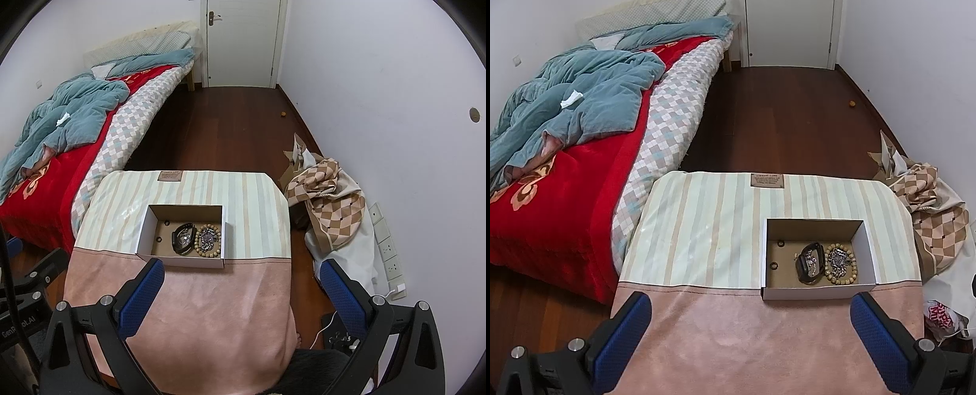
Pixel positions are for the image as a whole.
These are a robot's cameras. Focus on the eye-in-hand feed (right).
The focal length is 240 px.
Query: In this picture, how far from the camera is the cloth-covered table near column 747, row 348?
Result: About 325 mm.
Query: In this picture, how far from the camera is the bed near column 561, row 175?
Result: About 560 mm.
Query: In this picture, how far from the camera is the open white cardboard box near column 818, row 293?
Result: About 330 mm.
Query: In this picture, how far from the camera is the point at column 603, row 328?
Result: About 75 mm.
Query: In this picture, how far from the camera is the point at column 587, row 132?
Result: About 648 mm.
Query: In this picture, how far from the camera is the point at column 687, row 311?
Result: About 371 mm.
